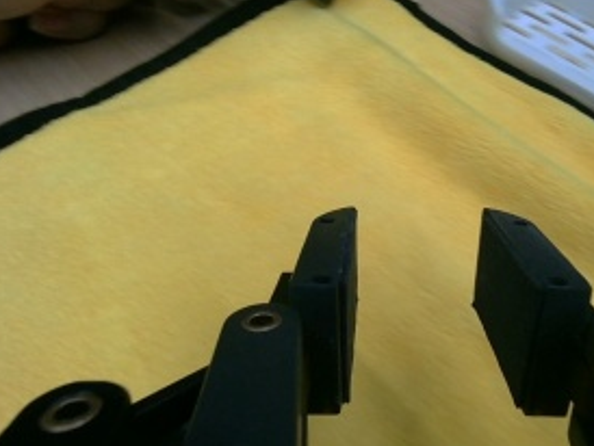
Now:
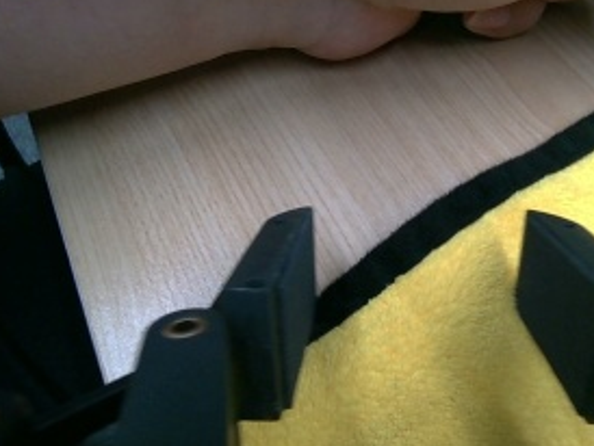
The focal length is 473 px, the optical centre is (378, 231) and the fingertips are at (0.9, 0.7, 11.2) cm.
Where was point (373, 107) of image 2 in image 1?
out of view
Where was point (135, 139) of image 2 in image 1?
out of view
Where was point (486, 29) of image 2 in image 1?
[53, 31]
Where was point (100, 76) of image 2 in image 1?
out of view
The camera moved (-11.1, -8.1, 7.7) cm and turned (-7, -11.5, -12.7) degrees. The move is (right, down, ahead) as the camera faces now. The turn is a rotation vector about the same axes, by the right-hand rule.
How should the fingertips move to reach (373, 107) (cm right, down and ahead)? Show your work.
Same point in image 1: out of view, so can't triangulate
Depth by eye ~ 14.4 cm
Right of the camera = (x - centre x) * depth / focal length = (373 - 378) * 14.4 / 473 = -0.2 cm
Down from the camera = (y - centre y) * depth / focal length = (107 - 231) * 14.4 / 473 = -3.8 cm
Offset = (right, down, depth) - fingertips = (-0.2, -3.8, 14.4) - (0.9, 0.7, 11.2) = (-1.1, -4.5, 3.2) cm
If I closed now, would that point be between the fingertips? no
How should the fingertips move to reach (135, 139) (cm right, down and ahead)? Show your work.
Same point in image 1: out of view, so can't triangulate
Depth by eye ~ 13.7 cm
Right of the camera = (x - centre x) * depth / focal length = (135 - 378) * 13.7 / 473 = -7.0 cm
Down from the camera = (y - centre y) * depth / focal length = (139 - 231) * 13.7 / 473 = -2.7 cm
Offset = (right, down, depth) - fingertips = (-7.0, -2.7, 13.7) - (0.9, 0.7, 11.2) = (-7.9, -3.4, 2.5) cm
If I closed now, would that point be between the fingertips? no
